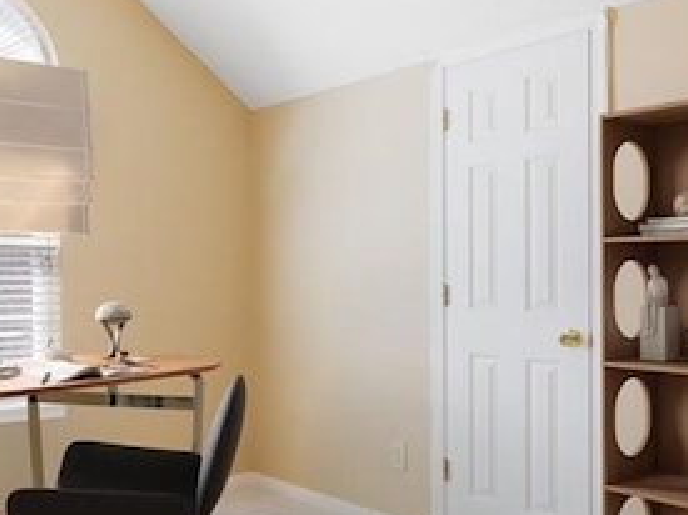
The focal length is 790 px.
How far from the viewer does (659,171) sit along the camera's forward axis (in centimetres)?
303

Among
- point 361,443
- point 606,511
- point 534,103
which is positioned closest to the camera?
point 606,511

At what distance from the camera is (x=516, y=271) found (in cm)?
345

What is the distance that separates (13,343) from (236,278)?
139 centimetres

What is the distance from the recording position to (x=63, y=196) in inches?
149

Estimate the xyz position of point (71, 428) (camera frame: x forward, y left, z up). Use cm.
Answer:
(383, 140, -88)

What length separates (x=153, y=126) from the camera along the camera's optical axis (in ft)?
13.9

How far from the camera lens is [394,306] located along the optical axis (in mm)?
3925

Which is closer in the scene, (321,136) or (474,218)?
(474,218)

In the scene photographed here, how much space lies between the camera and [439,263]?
3708mm

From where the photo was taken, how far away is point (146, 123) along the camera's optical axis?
4207 millimetres

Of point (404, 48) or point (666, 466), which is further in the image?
point (404, 48)

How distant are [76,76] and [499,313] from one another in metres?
2.35

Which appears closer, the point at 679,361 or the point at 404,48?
the point at 679,361

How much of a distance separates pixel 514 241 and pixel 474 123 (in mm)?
547

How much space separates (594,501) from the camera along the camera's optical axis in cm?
320

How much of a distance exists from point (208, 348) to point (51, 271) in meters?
1.04

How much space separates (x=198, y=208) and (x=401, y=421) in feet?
5.34

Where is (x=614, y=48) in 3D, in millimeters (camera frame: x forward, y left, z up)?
(3179, -971, 772)

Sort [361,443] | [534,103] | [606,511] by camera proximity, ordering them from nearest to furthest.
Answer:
[606,511], [534,103], [361,443]

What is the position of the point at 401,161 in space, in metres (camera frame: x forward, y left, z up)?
(3.88, -0.25, 0.46)

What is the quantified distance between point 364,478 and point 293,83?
2.11m

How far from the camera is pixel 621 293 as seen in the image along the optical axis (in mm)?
3190
